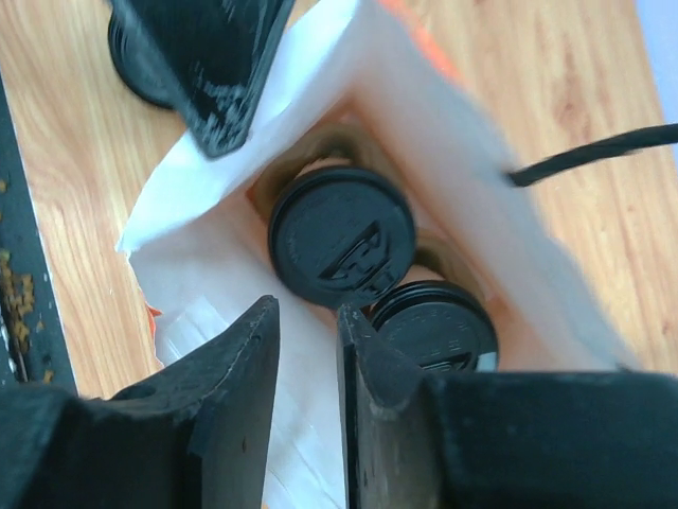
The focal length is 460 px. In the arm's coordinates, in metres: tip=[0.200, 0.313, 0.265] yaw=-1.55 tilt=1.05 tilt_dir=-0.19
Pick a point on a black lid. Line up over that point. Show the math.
Black lid: at (340, 230)
Spot straight below the gripper: (219, 312)
Error right in the image ≈ 0.048 m
Error up in the image ≈ 0.045 m
Image right, in the arm's axes = (cos(yaw), sin(yaw)) = (cos(-1.55), sin(-1.55)) = (0.021, -1.000)
Image up, in the arm's axes = (-sin(yaw), cos(yaw)) = (1.000, 0.021)
Move = error right × image right + error up × image up = 0.048 × (0.021, -1.000) + 0.045 × (1.000, 0.021) = (0.046, -0.047) m
New position = tip + move = (0.200, 0.313) + (0.046, -0.047) = (0.246, 0.266) m
Length of the move = √(0.046² + (-0.047)²) = 0.066 m
Lined up already (within 0.02 m)? 0.066 ≥ 0.02, so no
